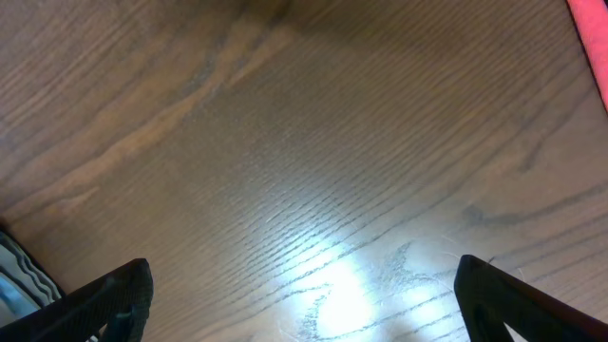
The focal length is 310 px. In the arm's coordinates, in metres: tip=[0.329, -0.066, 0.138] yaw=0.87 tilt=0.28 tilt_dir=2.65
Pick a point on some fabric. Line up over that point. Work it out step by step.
Fabric: at (590, 19)
Where the gripper would land: (313, 184)
Gap right in the picture ≈ 0.183 m
Gap up in the picture ≈ 0.119 m
Picture right, in the arm's axes = (cos(yaw), sin(yaw)) = (cos(0.87), sin(0.87)) = (0.645, 0.764)
Picture up, in the arm's axes = (-sin(yaw), cos(yaw)) = (-0.764, 0.645)
Move = gap right × picture right + gap up × picture up = 0.183 × (0.645, 0.764) + 0.119 × (-0.764, 0.645) = (0.027, 0.217) m
New position = tip + move = (0.329, -0.066) + (0.027, 0.217) = (0.356, 0.151) m
Distance to move = √(0.027² + 0.217²) = 0.219 m
Lined up to begin with (within 0.02 m)? 0.219 ≥ 0.02, so no
